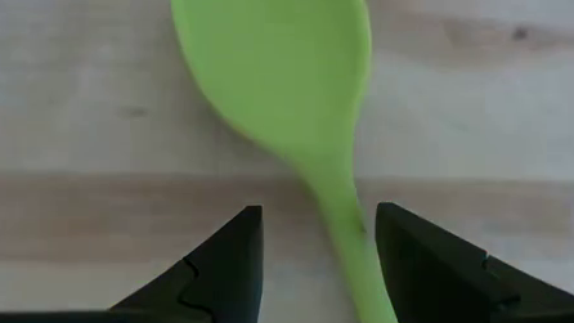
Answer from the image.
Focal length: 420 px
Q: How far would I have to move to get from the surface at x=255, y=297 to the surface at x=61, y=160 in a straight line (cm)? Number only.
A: 6.0
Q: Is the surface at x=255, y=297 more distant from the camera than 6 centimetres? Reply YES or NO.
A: YES
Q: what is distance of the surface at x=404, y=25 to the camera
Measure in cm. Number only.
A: 10.7
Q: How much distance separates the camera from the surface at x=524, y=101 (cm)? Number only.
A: 11.8
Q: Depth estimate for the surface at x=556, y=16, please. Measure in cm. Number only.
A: 11.2
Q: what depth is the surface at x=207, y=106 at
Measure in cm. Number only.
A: 10.5
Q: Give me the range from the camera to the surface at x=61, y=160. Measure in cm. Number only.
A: 10.4
